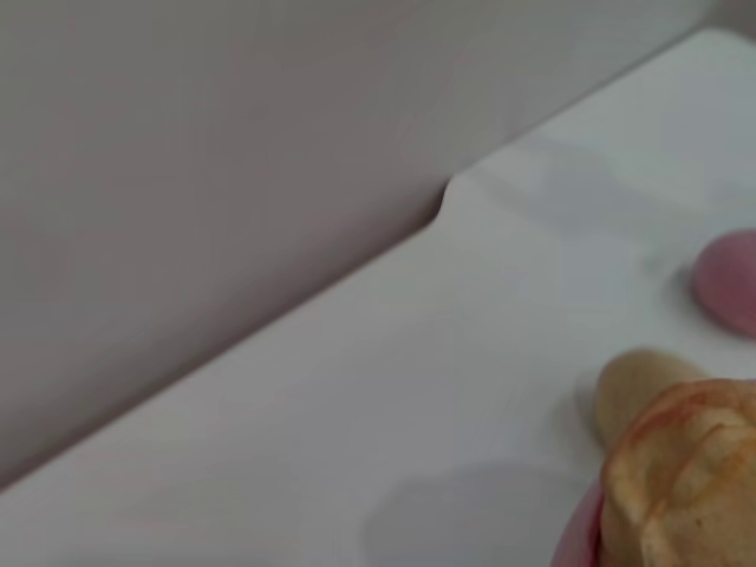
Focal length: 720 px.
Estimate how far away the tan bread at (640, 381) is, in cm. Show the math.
Actual size ≈ 5.0 cm
Edges: (594, 415), (677, 356)
Apparent size = sqrt((677 - 594)^2 + (415 - 356)^2) = 102 px
Distance = focal length * actual size / apparent size = 720 * 5.0 / 102 = 35.3 cm
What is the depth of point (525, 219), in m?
0.48
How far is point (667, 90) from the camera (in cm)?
60.8
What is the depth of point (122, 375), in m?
0.37
